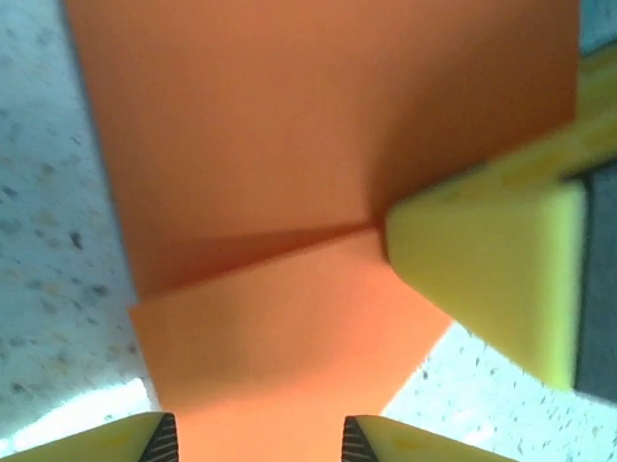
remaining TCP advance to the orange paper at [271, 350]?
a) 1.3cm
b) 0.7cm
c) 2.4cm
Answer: c
